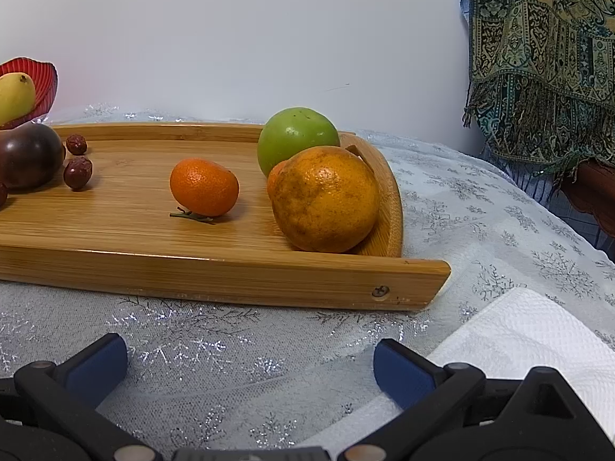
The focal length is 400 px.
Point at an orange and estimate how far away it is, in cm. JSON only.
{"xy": [204, 187], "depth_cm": 21.6}
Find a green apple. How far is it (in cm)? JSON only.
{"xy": [293, 130], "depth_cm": 25.2}
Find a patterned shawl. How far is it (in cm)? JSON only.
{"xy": [552, 98], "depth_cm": 49.1}
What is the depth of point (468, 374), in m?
0.079
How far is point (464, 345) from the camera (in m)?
0.151
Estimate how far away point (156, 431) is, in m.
0.124
